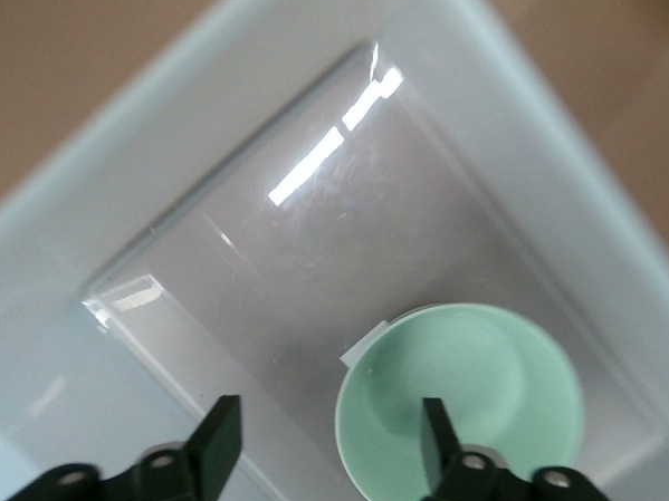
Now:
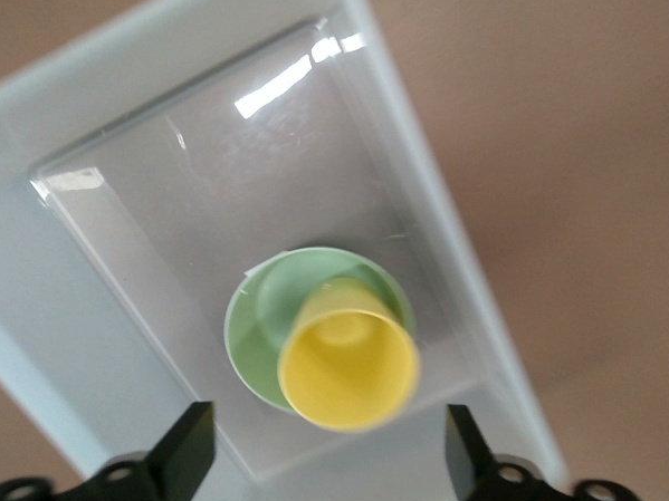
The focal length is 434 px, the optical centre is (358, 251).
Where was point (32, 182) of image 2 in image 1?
[85, 303]
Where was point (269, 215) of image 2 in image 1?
[357, 282]
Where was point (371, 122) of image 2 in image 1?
[454, 143]
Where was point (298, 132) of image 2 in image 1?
[371, 175]
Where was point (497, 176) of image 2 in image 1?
[625, 170]
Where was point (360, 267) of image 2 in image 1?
[483, 318]
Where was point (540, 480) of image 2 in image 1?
on the gripper
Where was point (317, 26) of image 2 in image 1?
[370, 51]
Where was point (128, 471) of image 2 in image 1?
on the gripper
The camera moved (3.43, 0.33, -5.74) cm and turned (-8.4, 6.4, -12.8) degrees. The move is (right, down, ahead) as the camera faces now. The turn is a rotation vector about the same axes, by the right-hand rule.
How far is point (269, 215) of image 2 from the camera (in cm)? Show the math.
Same point in image 1: (357, 282)
Lens distortion: small
With the camera's turn undone = (357, 282) rotated by (8.4, -6.4, 12.8) degrees = (309, 212)
Parallax in x = 309 - 269 = 40 px
Pixels from centre = 309 - 358 = -49 px
Depth = (focal length × move right - pixels from centre × move ahead) / parallax = (434 × 3.43 - (-49) × (-5.74)) / 40 = (1488.62 - 281.26) / 40 = 1207.36 / 40 = 30.2 cm
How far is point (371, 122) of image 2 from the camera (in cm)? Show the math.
Same point in image 1: (454, 143)
Lens distortion: small
With the camera's turn undone = (454, 143) rotated by (8.4, -6.4, 12.8) degrees = (437, 96)
Parallax in x = 437 - 371 = 66 px
Pixels from centre = 437 - 358 = 79 px
Depth = (focal length × move right - pixels from centre × move ahead) / parallax = (434 × 3.43 - 79 × (-5.74)) / 66 = (1488.62 - (-453.46)) / 66 = 1942.08 / 66 = 29.4 cm
